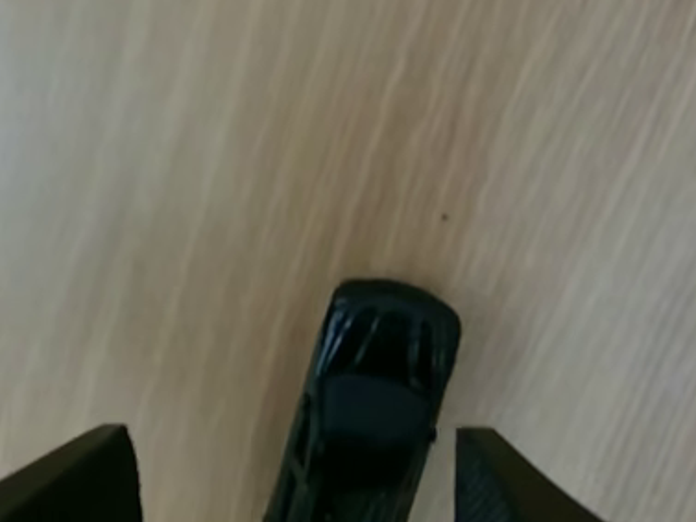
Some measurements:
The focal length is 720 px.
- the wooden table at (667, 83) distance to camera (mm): 141
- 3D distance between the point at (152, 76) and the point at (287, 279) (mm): 50
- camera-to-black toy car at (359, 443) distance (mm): 136
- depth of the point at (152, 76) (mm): 147
